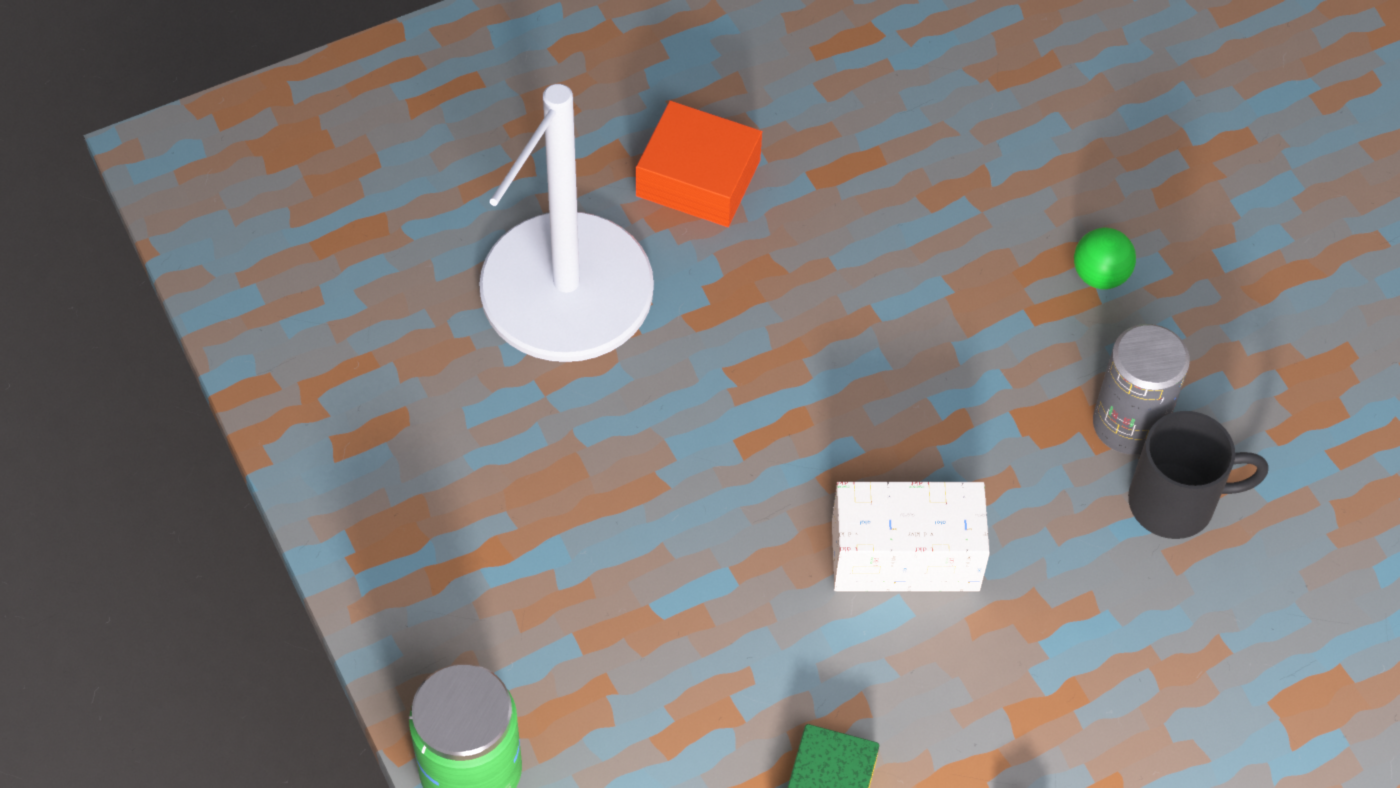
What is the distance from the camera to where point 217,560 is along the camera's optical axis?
322.8 centimetres

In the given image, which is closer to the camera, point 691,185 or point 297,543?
point 297,543

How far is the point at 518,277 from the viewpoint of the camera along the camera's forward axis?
2355 millimetres

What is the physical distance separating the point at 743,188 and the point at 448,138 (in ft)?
0.95

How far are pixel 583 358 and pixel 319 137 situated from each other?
1.172ft

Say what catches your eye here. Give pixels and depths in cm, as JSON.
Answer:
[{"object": "jar", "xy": [465, 730], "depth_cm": 200.6}, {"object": "mug", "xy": [1186, 474], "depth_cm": 227.5}]

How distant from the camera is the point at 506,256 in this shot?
2.37 meters

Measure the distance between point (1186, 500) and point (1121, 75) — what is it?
0.51 meters

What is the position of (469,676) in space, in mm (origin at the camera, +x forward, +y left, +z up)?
(2029, 182, -224)

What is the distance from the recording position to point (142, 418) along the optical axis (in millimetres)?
3331

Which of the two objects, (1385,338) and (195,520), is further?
(195,520)

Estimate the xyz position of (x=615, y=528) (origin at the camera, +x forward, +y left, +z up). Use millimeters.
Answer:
(2241, 74, -118)

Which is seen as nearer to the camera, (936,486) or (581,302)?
(936,486)

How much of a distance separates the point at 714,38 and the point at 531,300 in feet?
1.18

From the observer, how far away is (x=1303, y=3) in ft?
8.38

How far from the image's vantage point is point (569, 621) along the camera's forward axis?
219.4 centimetres

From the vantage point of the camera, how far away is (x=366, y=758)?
10.160 ft

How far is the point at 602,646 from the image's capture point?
7.162 feet
